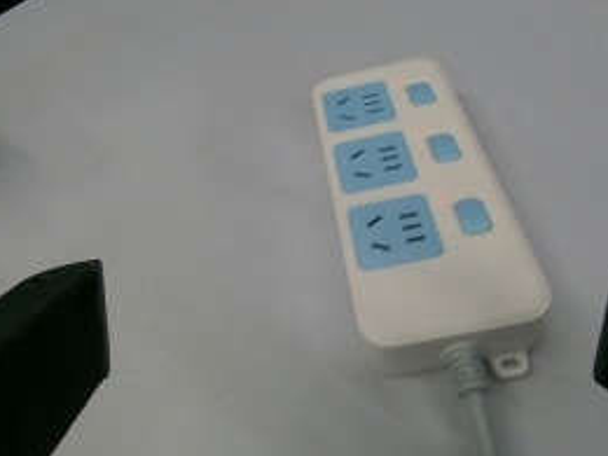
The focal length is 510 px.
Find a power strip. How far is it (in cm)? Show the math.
Pixel: (445, 277)
Edges: (342, 246), (508, 207)
Size in the image = √((508 - 342)² + (246 - 207)²) = 171 px
True size ≈ 6.9 cm
Distance from the camera = focal length × true size / size in the image = 510 × 6.9 / 171 = 20.6 cm
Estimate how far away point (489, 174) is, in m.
0.22
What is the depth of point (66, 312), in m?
0.08
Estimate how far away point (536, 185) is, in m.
0.24
